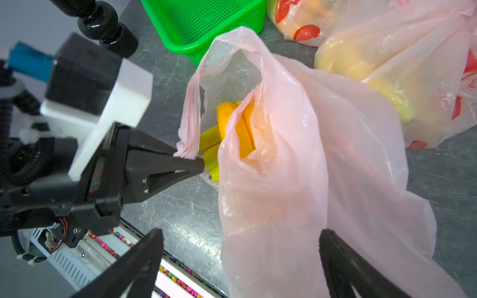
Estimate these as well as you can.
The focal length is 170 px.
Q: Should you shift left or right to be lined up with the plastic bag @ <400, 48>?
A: Right.
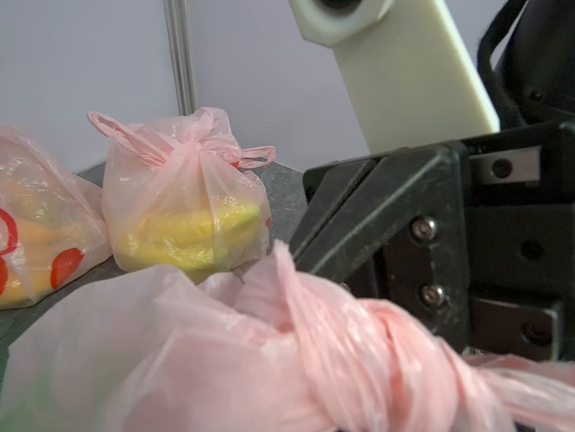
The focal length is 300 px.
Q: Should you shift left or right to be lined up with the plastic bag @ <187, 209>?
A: Left.
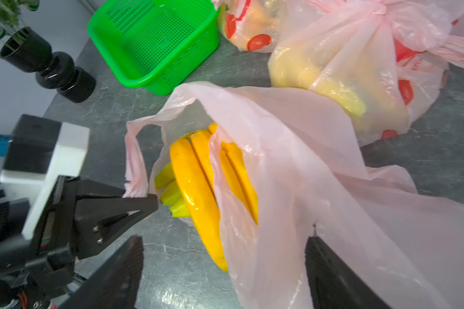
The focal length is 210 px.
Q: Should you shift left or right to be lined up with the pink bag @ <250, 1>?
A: Right.
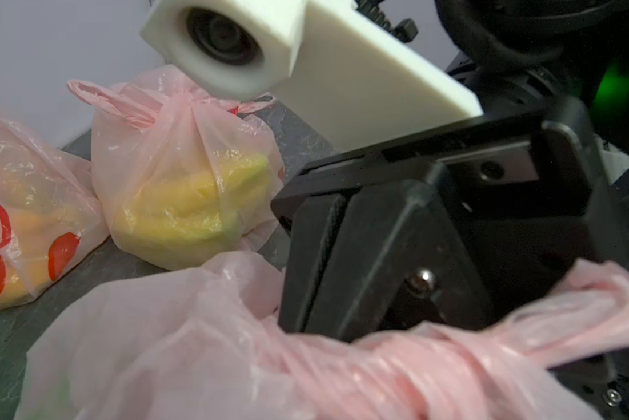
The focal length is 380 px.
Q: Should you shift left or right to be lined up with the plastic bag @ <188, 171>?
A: Left.
